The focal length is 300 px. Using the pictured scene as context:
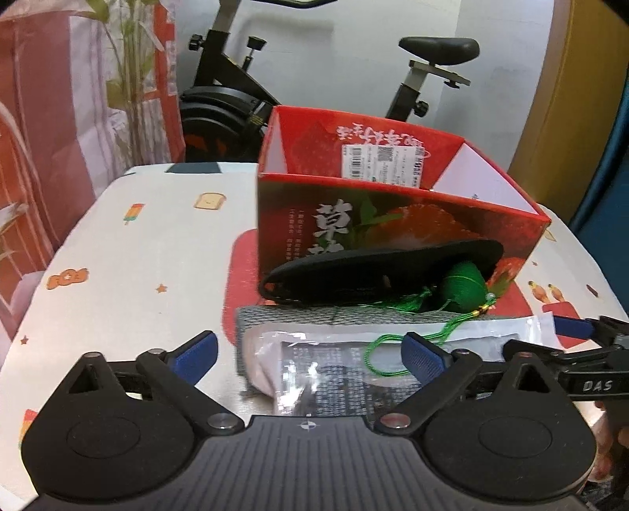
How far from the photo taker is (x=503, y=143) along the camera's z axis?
64.0 centimetres

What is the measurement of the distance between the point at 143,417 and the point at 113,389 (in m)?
0.017

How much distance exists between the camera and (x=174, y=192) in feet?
1.332

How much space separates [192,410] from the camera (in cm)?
6.1

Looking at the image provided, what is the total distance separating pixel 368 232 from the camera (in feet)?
0.791

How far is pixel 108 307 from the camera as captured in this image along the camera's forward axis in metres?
0.245

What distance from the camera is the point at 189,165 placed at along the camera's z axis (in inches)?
18.92

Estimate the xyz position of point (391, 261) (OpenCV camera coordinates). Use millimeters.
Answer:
(58, -2, 206)

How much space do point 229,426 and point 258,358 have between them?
12.4 centimetres

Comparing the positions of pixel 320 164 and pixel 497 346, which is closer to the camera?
pixel 497 346

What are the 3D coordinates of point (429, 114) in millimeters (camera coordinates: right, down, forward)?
(489, -620, 1029)

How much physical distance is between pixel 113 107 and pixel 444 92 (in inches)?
44.39

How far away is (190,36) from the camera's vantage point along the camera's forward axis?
29.94 inches

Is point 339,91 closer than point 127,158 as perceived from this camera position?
No

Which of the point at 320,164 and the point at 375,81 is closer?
the point at 320,164

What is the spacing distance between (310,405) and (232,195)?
1.097 feet

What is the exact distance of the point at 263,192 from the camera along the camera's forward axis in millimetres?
212
